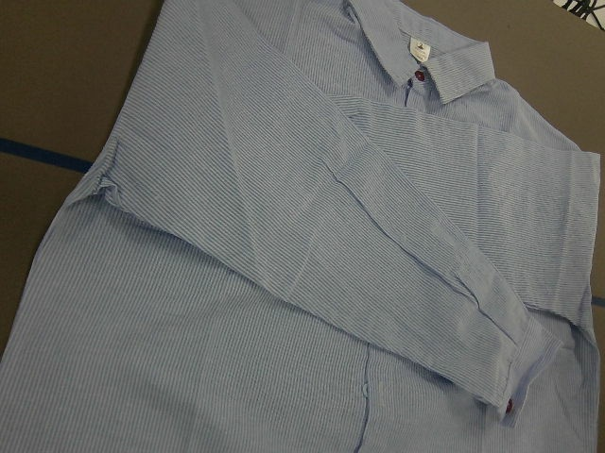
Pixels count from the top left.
### Determine the distance from the surface at x=281, y=411 to the folded sleeve @ x=378, y=275.
About 14.3 centimeters

### Determine the distance from the surface at x=10, y=161 to the surface at x=252, y=311.
About 20.5 centimeters

### Determine the distance from the surface at x=123, y=114 to the surface at x=405, y=307.
About 28.9 centimeters

### Determine the distance from the surface at x=217, y=142 to the surface at x=167, y=406.
About 20.8 centimeters

### Is it the surface at x=281, y=411 or the folded sleeve @ x=378, y=275 that's closer to the camera?
The surface at x=281, y=411

